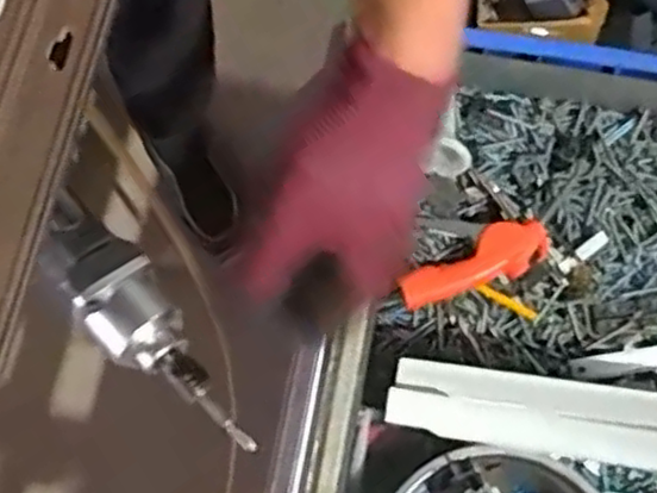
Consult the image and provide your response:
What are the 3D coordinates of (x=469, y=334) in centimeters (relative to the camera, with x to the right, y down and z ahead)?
(13.0, 7.9, 73.6)

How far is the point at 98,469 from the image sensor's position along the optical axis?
112.3 cm

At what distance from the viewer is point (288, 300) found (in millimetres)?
430

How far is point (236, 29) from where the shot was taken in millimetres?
1435

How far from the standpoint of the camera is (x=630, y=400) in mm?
633

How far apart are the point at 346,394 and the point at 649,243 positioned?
14.41 inches

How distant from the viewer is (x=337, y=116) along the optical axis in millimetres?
360

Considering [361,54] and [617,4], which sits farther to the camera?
[617,4]

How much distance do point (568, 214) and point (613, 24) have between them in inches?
7.44

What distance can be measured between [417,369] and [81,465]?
25.74 inches

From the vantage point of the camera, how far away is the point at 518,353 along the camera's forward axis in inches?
28.84

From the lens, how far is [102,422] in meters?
1.159

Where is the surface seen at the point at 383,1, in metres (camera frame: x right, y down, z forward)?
(0.025, -0.109, 0.352)

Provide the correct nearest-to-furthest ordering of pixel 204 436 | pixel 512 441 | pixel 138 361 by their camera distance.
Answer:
1. pixel 138 361
2. pixel 512 441
3. pixel 204 436

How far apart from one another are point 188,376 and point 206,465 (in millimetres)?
717

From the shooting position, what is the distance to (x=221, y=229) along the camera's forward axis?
1.213 meters

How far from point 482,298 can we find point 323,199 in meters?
0.409

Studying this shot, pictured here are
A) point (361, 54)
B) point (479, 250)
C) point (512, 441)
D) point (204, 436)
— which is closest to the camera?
point (361, 54)

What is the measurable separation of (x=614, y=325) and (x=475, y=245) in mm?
147

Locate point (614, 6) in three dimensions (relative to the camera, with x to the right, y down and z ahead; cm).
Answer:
(27.1, -22.7, 73.3)

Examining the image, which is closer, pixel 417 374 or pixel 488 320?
pixel 417 374

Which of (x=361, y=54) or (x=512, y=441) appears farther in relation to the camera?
(x=512, y=441)

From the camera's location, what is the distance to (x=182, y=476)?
1102mm
